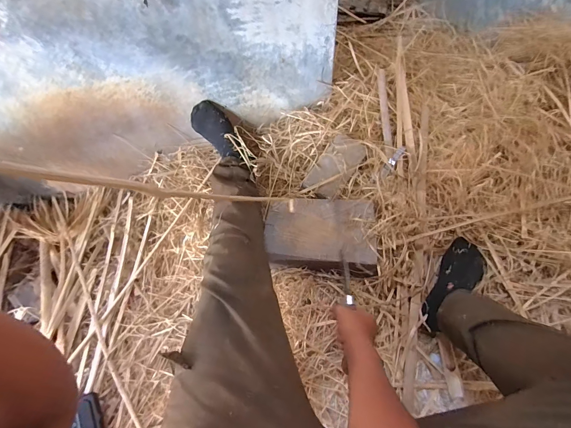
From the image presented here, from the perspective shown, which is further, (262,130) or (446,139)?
(262,130)

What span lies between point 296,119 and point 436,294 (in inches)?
24.75

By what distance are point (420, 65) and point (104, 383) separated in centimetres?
131.2

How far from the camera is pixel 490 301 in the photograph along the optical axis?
540 mm

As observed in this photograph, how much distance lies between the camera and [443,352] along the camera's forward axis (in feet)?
2.233

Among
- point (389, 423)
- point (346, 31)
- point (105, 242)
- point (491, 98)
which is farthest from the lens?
point (346, 31)

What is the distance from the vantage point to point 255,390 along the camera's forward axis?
1.334ft

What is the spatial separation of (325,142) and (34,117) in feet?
2.474

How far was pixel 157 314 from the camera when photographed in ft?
2.561

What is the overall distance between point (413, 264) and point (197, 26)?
74.3 cm

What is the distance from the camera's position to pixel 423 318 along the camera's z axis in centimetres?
66.7

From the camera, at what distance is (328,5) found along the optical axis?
2.325 feet

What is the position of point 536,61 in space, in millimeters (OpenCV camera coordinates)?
(680, -414, 779)

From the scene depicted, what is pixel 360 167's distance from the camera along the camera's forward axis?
0.858 meters

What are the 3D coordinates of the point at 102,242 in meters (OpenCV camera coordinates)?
(-0.524, 0.081, 0.890)

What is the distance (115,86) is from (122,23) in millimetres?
153

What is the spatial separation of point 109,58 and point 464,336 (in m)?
0.927

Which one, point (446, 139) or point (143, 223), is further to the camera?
point (143, 223)

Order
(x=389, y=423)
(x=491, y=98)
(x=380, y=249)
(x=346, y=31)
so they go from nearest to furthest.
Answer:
(x=389, y=423) < (x=380, y=249) < (x=491, y=98) < (x=346, y=31)

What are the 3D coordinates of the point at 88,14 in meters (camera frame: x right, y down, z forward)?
(-0.390, -0.396, 0.602)

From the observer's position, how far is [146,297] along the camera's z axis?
31.91 inches

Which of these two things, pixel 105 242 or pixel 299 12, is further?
pixel 105 242

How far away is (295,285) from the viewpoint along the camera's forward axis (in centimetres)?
73.4
